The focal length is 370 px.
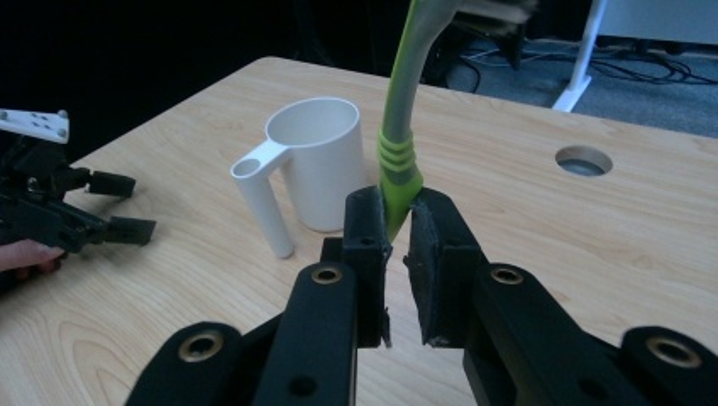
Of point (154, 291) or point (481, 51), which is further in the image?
point (481, 51)

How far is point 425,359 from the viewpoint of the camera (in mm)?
240

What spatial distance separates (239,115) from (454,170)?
0.318 m

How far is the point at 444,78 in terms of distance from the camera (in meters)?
1.770

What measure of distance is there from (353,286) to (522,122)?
0.414m

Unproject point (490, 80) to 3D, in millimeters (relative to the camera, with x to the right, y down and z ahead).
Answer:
(625, -583, 1725)

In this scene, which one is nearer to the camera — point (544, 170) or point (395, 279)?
point (395, 279)

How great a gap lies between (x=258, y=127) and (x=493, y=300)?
47.0 cm

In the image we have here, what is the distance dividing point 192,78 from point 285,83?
29.63 inches

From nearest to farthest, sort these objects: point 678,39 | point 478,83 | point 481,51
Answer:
point 678,39 → point 478,83 → point 481,51

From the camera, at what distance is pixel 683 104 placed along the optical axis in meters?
1.378

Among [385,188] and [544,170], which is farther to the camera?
[544,170]

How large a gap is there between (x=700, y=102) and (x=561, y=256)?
5.355 ft

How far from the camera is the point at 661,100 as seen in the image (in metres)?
1.413

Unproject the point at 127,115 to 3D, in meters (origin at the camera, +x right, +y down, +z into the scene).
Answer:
(-0.642, -0.247, 1.021)

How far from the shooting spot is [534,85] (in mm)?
1638

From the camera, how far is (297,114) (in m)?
0.319

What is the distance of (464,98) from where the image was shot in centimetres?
47.3

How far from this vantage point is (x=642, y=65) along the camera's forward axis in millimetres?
1616

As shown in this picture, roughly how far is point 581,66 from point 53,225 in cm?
170.4

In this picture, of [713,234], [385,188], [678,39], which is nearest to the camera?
[385,188]

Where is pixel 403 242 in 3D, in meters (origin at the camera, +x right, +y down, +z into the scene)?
(0.039, 0.033, 0.312)

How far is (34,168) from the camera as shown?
294mm
